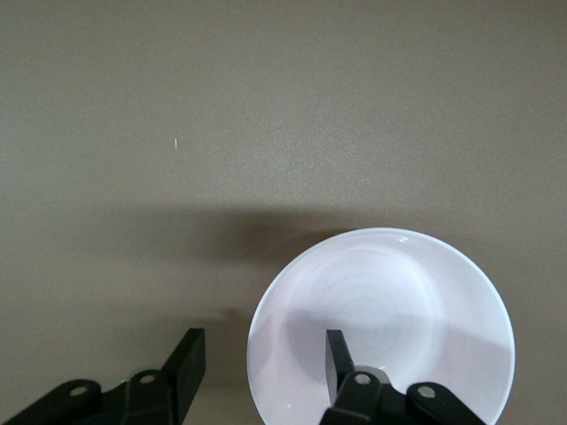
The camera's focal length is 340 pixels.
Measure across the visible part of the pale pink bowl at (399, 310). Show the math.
True size ≈ 11.5 cm
Opposite edges: (251, 326), (511, 326)
Size in pixels = 511 − 251 = 260 px
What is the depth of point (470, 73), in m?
0.189
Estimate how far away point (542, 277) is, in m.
0.195
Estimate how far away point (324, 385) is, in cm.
19.7
